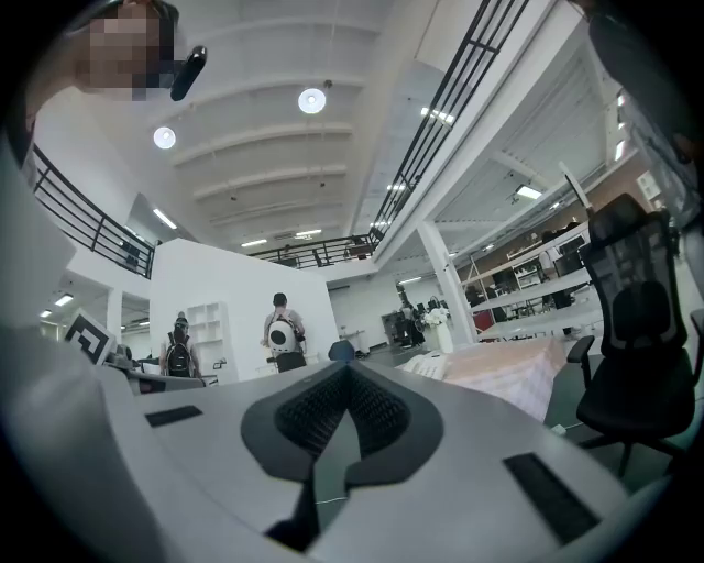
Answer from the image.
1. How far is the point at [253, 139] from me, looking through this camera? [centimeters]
The camera is separated from the point at [253, 139] by 312.1 centimeters.
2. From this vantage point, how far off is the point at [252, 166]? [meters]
The point at [252, 166] sits 3.976 meters from the camera.
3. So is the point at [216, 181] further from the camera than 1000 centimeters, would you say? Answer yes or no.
no
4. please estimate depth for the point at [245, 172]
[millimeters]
From the viewpoint of this photo, the point at [245, 172] is 4048 millimeters away.
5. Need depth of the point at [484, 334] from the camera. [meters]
The point at [484, 334] sits 1.982 meters from the camera.
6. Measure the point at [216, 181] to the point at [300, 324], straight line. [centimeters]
Straight-line distance, the point at [216, 181] to the point at [300, 324]: 540.8 centimeters.
